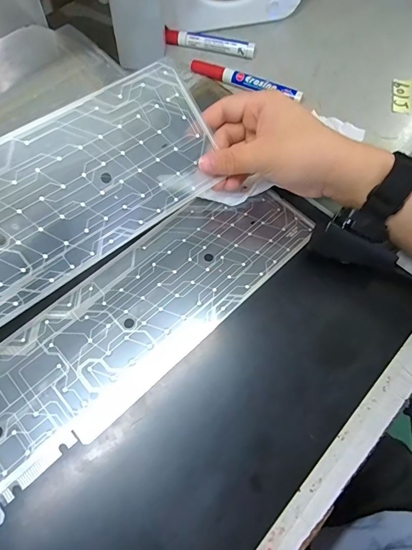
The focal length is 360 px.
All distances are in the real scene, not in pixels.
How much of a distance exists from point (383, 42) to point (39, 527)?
2.132 ft

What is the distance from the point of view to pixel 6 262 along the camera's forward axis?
0.892 ft

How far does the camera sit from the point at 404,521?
16.15 inches

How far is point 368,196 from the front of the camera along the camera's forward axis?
0.974 feet

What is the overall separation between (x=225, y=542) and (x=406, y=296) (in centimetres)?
24.7

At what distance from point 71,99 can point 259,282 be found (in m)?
0.247

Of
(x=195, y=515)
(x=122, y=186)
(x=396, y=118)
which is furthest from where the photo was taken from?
(x=396, y=118)

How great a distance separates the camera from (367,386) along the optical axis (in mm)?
291

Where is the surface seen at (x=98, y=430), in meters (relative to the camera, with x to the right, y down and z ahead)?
(-0.082, 0.118, 0.275)

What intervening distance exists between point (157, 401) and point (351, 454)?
0.152 meters

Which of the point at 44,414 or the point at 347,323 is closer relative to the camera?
the point at 44,414

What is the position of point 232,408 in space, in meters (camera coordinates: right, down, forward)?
(0.021, 0.105, 0.286)

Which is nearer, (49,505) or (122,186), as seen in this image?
(49,505)

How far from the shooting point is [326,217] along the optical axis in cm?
36.3

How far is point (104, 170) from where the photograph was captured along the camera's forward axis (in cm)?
29.7

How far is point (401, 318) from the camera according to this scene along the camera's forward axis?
31.8 centimetres

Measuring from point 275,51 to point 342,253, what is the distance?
32.0 cm

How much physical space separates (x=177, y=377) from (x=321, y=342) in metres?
0.126

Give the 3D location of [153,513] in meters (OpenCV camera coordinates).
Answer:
(-0.037, 0.165, 0.250)

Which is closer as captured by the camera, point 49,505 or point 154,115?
point 49,505

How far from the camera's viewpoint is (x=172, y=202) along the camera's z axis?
1.061ft

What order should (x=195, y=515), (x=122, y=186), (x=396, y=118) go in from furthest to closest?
(x=396, y=118) > (x=122, y=186) > (x=195, y=515)

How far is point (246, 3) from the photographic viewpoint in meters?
0.467
